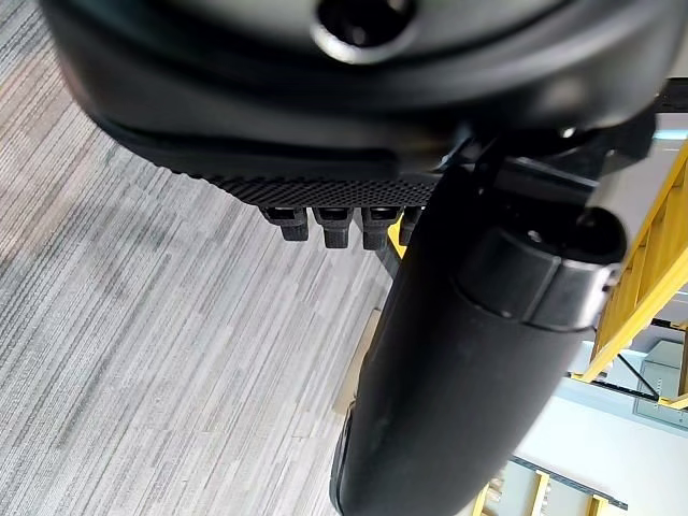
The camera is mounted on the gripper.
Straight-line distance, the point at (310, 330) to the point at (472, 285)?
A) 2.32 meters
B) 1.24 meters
B
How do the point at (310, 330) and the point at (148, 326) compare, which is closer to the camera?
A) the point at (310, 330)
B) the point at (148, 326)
B
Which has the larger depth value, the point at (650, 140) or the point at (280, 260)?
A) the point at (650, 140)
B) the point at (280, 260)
B
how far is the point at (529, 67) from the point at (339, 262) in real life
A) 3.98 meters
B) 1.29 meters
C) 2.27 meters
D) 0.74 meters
B
